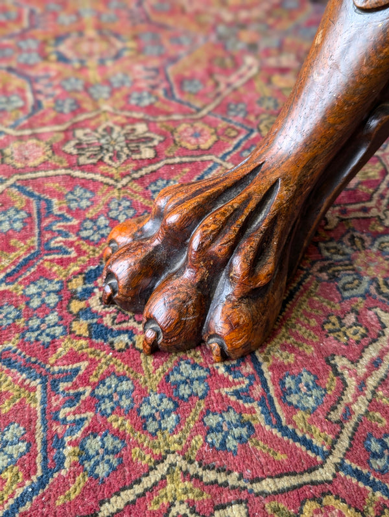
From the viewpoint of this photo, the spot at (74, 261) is 39 cm away.
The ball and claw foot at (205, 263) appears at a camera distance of 32 cm.
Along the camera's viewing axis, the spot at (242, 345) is 32 cm out.
